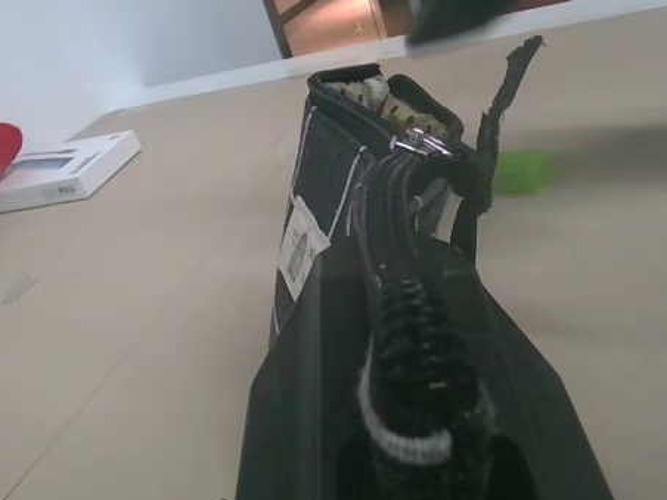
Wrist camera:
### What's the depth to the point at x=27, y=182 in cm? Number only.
53.5

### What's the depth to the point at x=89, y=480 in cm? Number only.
22.7

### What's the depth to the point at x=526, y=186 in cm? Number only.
29.9

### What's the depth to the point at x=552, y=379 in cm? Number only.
6.8

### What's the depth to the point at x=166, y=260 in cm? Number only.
36.4

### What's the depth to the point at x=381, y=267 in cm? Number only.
7.0

